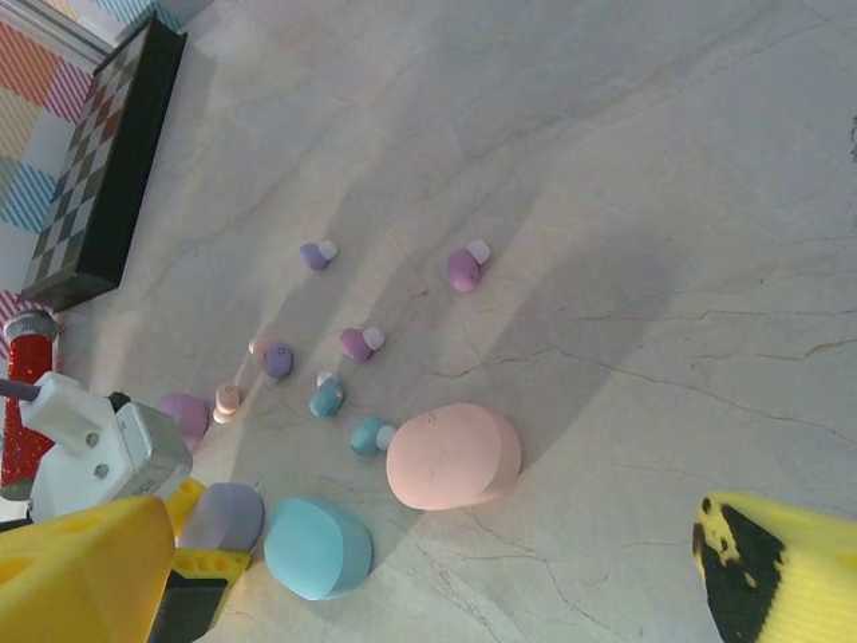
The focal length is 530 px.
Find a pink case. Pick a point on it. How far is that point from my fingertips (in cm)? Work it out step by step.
Where the fingertips would meet: at (430, 521), depth ~ 9.3 cm
Pink case: at (453, 456), depth ~ 21.5 cm
Ahead = object depth - fingertip depth = 21.5 - 9.3 = 12.2 cm
Right of the fingertips ~ 1.1 cm
Down from the fingertips ~ 1.9 cm
Distance = sqrt(ahead**2 + right**2 + down**2) = sqrt(12.2**2 + 1.1**2 + 1.9**2) = 12.4 cm
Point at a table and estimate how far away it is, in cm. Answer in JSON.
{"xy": [643, 161], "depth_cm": 23.0}
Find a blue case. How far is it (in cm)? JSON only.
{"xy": [318, 547], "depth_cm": 24.7}
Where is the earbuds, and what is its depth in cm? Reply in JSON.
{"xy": [360, 343], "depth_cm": 28.8}
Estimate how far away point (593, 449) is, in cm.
20.7
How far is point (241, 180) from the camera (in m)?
0.457
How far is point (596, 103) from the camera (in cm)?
25.5
